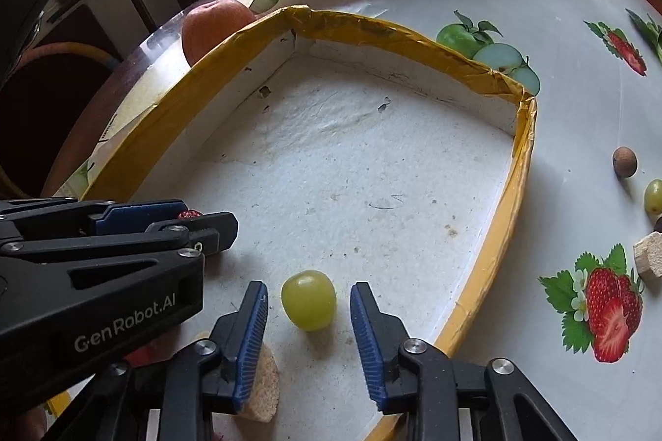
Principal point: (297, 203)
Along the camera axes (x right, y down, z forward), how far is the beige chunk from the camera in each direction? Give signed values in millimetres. (-18, 69, 106)
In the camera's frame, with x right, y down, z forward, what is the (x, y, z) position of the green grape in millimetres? (1, 35, 119)
